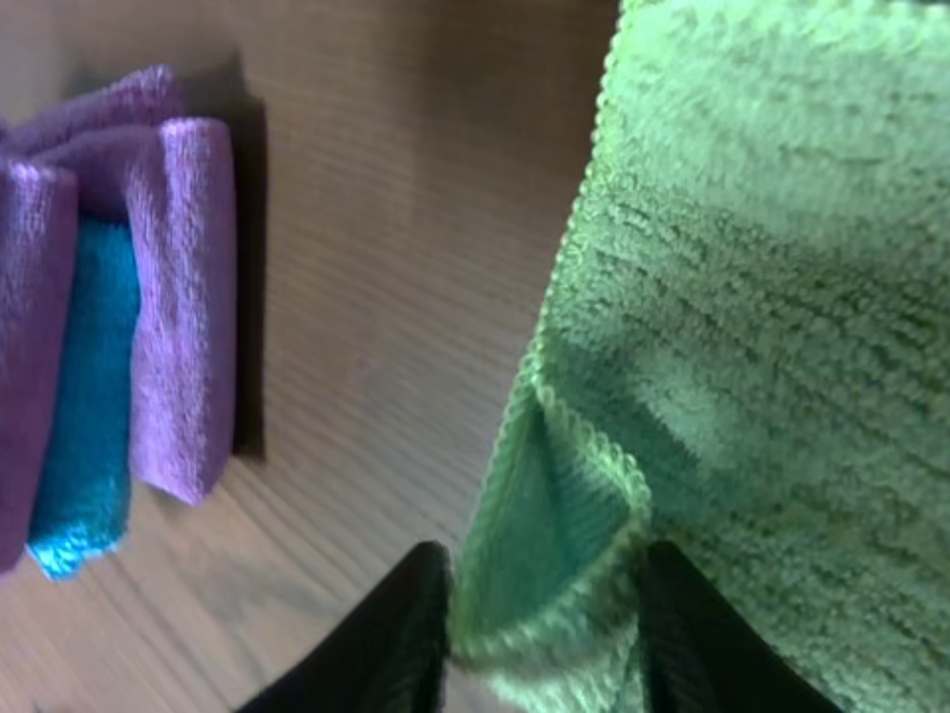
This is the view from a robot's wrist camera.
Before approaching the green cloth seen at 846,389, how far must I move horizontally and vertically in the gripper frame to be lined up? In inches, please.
The sideways and vertical offset from the gripper's axis to the green cloth seen at 846,389 is 2 in to the right and 1 in up.
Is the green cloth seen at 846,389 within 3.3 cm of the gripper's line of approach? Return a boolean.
False
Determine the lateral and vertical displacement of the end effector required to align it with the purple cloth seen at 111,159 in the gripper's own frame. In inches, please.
It's 5 in to the left and 2 in up.
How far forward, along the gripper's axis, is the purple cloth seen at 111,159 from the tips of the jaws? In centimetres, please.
12 cm.
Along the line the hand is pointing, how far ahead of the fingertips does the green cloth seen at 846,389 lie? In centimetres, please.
Estimated 1 cm.
